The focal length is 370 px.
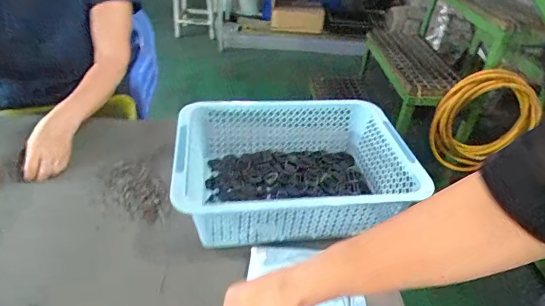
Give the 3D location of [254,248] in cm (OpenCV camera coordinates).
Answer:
(-2.8, 14.8, 57.5)

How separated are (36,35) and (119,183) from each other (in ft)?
1.399

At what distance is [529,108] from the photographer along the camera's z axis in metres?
1.309

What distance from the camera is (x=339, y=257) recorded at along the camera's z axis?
1.089ft

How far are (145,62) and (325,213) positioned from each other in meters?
0.867

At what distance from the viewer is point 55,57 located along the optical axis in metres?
0.888

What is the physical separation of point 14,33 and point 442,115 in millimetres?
1343

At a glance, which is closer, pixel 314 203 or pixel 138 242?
pixel 314 203

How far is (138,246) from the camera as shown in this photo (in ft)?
1.961

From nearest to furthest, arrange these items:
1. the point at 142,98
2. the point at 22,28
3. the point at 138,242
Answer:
the point at 138,242, the point at 22,28, the point at 142,98

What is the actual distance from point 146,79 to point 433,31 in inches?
72.22

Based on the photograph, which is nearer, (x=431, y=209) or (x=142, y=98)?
(x=431, y=209)

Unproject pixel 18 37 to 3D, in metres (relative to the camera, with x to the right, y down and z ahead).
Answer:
(-0.579, -0.264, 0.848)

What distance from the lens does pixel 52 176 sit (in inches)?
27.32

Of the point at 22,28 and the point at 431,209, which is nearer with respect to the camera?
the point at 431,209

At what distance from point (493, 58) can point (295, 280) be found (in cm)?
134.4

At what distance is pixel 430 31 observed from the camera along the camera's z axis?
227.3cm

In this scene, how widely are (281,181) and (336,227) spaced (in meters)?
0.164

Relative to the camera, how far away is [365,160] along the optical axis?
0.766 meters

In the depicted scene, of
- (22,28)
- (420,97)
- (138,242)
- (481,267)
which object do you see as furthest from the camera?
(420,97)

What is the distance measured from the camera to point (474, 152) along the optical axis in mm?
1493

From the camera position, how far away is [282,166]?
29.27 inches

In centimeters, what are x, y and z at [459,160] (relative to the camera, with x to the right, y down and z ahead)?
(76.5, 3.1, 152.0)
